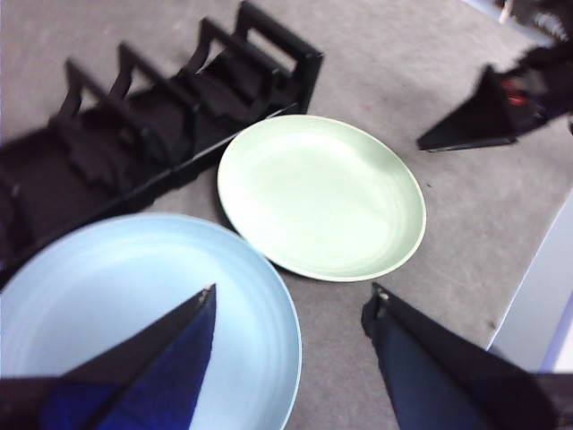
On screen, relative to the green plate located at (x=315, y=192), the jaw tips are lower.
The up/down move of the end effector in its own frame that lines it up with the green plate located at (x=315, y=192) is 48 mm down.
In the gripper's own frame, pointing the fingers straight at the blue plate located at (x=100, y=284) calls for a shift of 145 mm left and 85 mm down.
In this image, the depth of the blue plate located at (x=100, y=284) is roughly 308 mm.
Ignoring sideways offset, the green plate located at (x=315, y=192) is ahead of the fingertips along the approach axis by 273 mm.
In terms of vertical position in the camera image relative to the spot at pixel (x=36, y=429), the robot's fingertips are further up.
